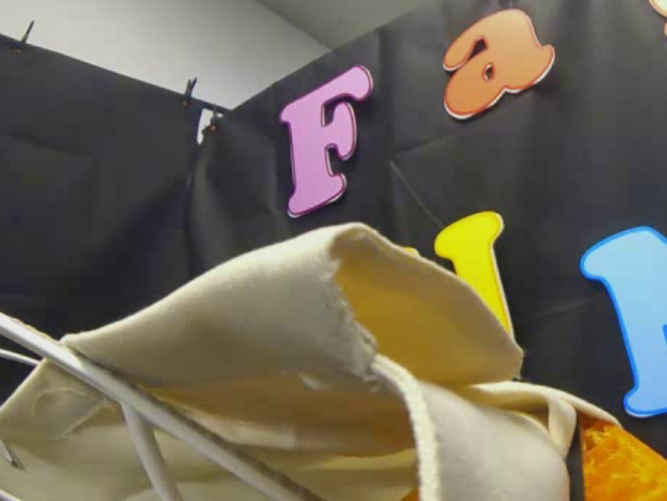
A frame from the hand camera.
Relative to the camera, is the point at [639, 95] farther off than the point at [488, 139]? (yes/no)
No.
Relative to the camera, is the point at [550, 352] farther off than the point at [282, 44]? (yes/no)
No.
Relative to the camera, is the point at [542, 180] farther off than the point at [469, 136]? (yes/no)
No.
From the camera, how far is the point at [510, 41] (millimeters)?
726
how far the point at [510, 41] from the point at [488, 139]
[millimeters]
232
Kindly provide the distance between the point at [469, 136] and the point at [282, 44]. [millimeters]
2055
